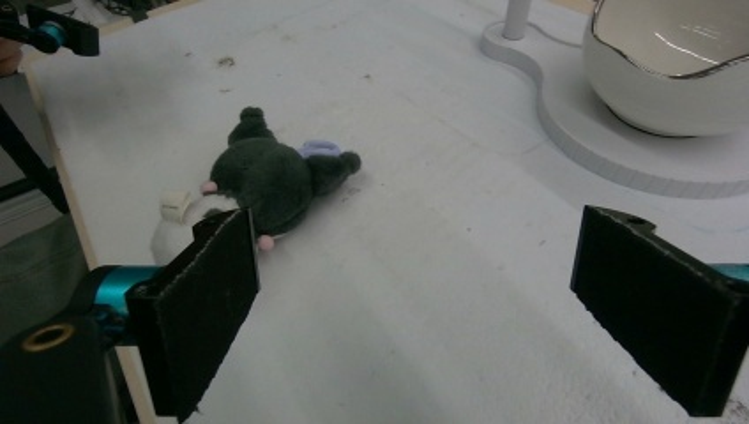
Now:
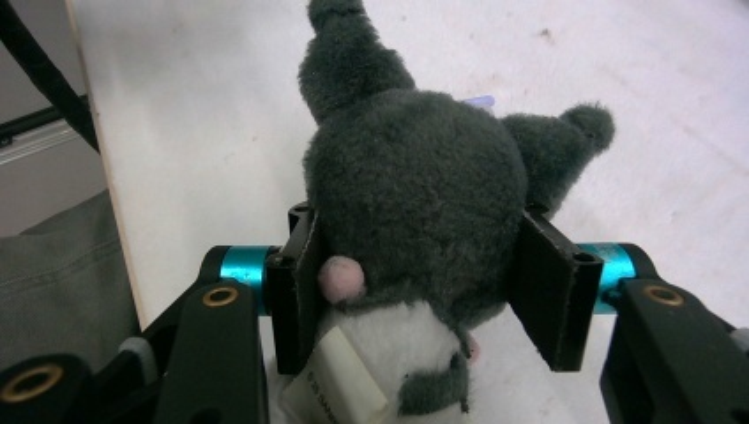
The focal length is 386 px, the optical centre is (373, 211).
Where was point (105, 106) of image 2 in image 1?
[64, 144]
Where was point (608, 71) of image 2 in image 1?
[401, 94]
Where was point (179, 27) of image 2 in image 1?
[121, 91]
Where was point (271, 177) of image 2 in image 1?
[184, 172]
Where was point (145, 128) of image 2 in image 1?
[95, 154]
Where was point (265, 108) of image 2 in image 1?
[182, 134]
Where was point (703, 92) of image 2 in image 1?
[453, 101]
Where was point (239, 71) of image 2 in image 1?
[165, 114]
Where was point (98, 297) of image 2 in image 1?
[53, 290]
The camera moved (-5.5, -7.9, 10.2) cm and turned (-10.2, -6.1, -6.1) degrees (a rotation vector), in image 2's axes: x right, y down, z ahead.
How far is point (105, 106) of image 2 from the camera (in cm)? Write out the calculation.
Same point in image 1: (64, 144)
Lens distortion: small
Corrected for the turn = (64, 144) rotated by (10.2, 6.1, 6.1) degrees = (124, 48)
Parallax in y = 48 − 106 = -58 px
Pixels from centre = 48 − 211 = -163 px
Depth = (focal length × move down − pixels from centre × move ahead) / parallax = (386 × (-7.9) − (-163) × 10.2) / (-58) = (-3049.4 − (-1662.6)) / (-58) = -1386.8 / (-58) = 23.9 cm
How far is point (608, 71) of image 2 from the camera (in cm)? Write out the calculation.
Same point in image 1: (401, 94)
Lens distortion: small
Corrected for the turn = (401, 94) rotated by (10.2, 6.1, 6.1) degrees = (464, 18)
Parallax in x = 464 − 608 = -144 px
Pixels from centre = 464 − 373 = 91 px
Depth = (focal length × move right − pixels from centre × move ahead) / parallax = (386 × (-5.5) − 91 × 10.2) / (-144) = (-2123 − 928.2) / (-144) = -3051.2 / (-144) = 21.2 cm
